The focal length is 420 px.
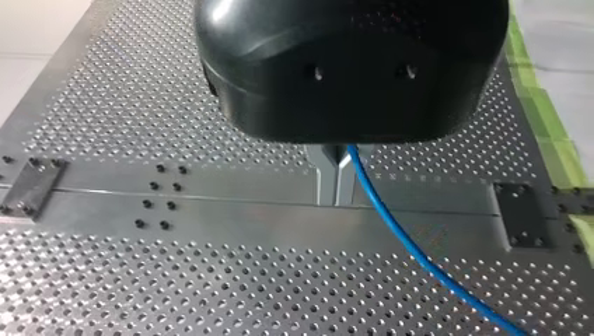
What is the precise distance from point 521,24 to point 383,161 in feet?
1.577

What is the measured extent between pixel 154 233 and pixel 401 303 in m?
0.298

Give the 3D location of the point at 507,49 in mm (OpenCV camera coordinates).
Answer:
(372, -238, 773)

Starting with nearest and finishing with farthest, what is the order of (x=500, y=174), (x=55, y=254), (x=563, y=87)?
1. (x=55, y=254)
2. (x=500, y=174)
3. (x=563, y=87)

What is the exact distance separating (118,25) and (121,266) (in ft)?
1.699

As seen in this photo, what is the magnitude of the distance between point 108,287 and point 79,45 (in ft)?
1.620

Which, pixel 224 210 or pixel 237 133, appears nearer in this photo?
pixel 224 210

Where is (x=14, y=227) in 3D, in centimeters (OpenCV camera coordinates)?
(-34.7, 5.6, 51.5)

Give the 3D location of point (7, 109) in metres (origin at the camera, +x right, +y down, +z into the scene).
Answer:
(-0.450, -0.109, 0.652)

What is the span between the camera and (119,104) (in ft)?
2.170

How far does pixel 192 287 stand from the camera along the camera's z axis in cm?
47.0

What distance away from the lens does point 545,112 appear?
0.666 metres

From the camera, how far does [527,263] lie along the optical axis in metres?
0.498

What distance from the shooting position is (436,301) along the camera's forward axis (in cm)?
46.6

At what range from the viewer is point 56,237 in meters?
0.510

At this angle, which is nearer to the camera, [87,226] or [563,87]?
[87,226]

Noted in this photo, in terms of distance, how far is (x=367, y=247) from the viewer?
1.665 feet

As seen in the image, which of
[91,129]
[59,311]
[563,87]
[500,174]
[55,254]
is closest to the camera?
[59,311]

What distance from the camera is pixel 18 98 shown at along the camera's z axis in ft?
2.190

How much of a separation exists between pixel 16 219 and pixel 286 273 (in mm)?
338

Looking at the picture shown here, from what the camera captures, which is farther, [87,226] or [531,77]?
[531,77]

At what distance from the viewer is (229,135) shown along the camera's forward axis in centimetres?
62.4

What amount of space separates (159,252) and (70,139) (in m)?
0.245
